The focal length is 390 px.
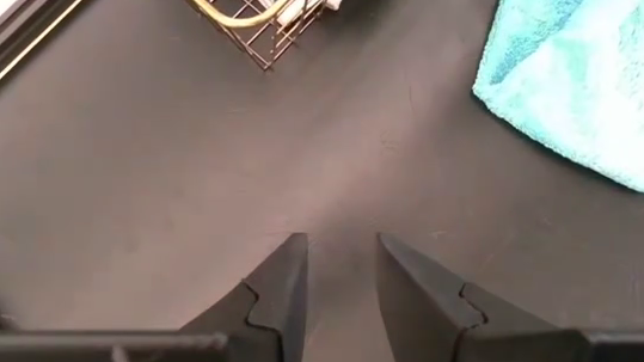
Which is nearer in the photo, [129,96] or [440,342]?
[440,342]

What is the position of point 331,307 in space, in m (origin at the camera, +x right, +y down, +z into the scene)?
(0.007, 0.096, 0.291)

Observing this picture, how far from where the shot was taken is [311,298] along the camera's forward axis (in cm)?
29.2

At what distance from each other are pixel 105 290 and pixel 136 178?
92 millimetres

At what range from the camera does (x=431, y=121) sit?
0.309 m

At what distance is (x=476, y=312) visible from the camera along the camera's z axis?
64 mm

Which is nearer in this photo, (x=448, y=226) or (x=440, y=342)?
(x=440, y=342)

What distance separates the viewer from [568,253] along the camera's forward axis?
11.52 inches

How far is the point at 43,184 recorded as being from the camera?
1.012 feet

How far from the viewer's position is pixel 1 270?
0.299 metres

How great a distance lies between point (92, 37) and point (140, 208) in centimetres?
15.6

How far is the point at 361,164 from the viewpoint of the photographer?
1.002 ft

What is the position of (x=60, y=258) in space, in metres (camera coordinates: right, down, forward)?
(-0.210, 0.062, 0.299)

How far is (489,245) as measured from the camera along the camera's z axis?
29.4cm

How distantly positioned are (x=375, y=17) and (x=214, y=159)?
17.6cm

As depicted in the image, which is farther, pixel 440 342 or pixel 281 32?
pixel 281 32

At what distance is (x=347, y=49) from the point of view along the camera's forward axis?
12.54 inches

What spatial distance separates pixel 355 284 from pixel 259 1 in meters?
0.242

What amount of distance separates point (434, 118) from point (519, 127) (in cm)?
6.4

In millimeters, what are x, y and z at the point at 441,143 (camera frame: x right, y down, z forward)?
(93, -29, 306)

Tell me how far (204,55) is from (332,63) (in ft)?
0.352
